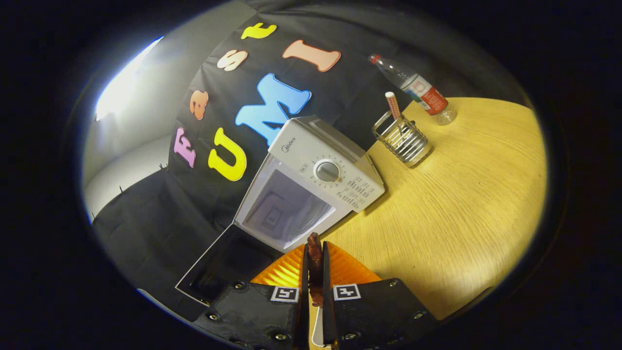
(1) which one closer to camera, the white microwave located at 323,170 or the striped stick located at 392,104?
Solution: The striped stick, I think.
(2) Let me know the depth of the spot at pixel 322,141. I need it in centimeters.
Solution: Its depth is about 26.2 cm.
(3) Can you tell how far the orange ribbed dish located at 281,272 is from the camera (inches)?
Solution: It's roughly 3.4 in from the lens.
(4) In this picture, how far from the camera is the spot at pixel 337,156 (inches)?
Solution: About 10.6 in from the camera.
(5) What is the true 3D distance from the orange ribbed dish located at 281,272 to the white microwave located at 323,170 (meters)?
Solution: Close to 0.215 m.
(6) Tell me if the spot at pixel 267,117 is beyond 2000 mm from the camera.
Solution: No
